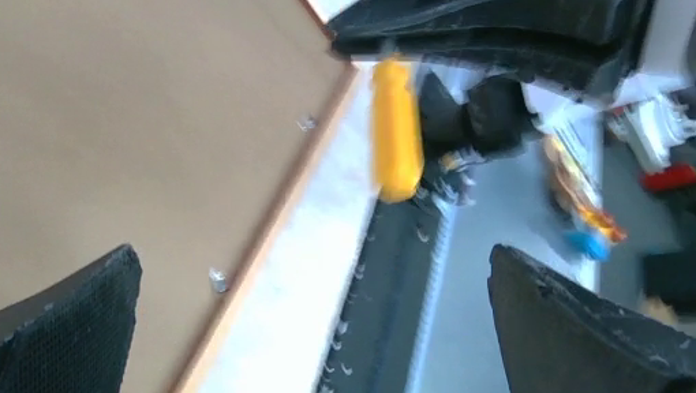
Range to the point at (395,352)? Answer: 60.6 centimetres
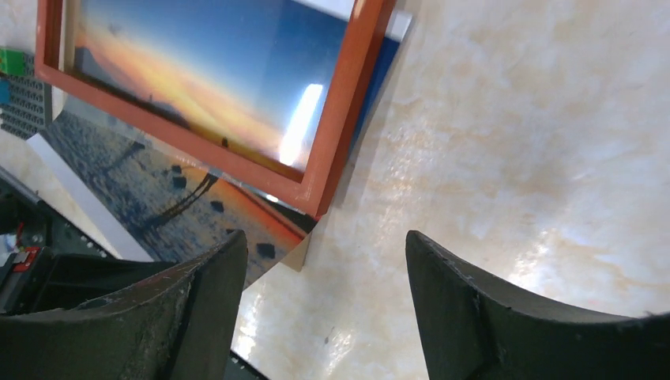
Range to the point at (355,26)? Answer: 23.5 centimetres
